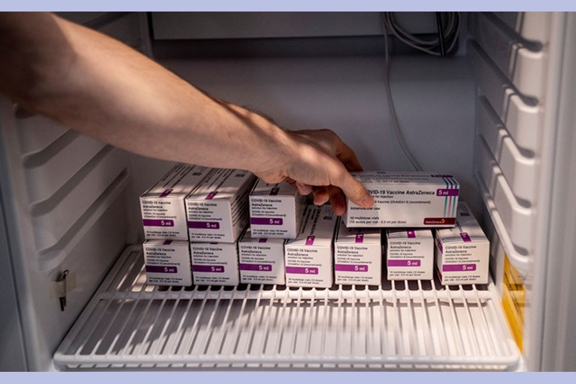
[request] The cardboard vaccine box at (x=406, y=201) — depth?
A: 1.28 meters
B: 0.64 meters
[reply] A
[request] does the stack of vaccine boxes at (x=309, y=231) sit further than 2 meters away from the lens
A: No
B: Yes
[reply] A
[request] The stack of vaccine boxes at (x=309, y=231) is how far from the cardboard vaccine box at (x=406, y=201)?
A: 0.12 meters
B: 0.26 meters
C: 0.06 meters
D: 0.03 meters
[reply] A
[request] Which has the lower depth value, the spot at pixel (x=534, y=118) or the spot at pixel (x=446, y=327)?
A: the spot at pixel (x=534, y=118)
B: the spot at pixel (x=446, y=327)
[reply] A
